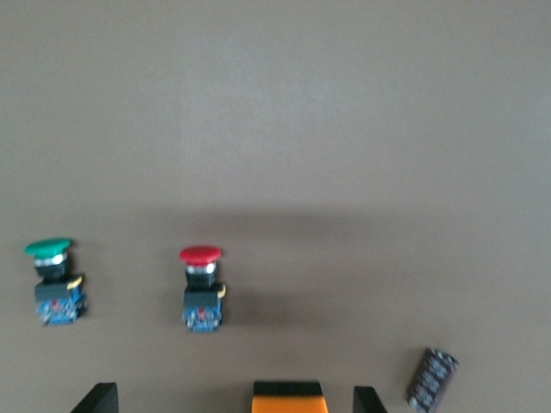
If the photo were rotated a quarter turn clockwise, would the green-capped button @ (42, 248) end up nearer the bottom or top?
top

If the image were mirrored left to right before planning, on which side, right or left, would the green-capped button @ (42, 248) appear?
right

